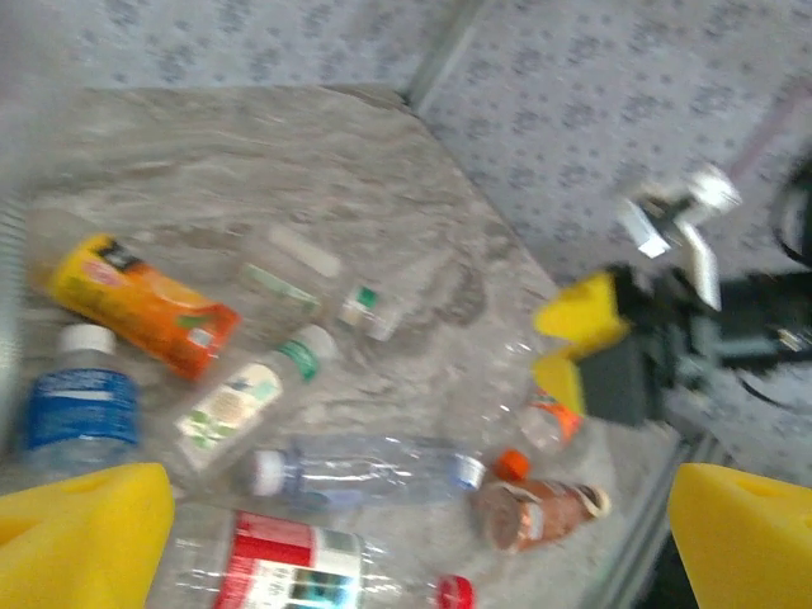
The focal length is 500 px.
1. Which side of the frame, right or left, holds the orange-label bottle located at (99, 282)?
Left.
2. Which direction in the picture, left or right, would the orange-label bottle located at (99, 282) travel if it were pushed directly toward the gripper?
Right.
